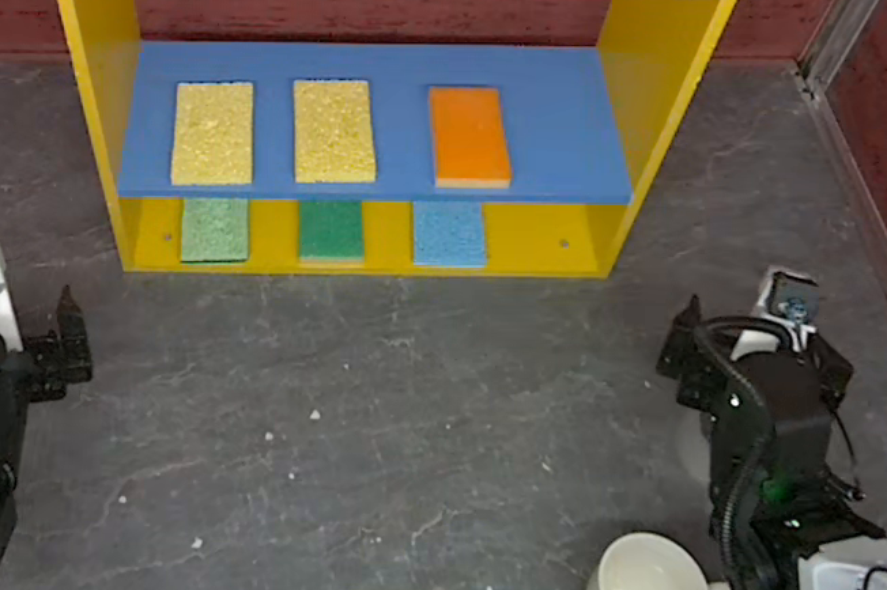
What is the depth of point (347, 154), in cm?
94.2
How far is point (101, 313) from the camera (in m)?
1.01
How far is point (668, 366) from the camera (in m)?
0.84
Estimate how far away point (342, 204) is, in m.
1.06
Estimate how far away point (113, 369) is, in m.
0.97
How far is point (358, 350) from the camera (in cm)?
98.6
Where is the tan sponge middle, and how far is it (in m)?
(470, 128), 0.970 m
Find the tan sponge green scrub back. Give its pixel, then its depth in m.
(332, 230), 1.044 m
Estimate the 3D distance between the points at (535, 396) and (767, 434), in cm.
32.5
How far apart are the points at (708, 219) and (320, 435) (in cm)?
50.1
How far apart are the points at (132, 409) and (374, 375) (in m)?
0.24
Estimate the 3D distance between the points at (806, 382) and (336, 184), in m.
0.43
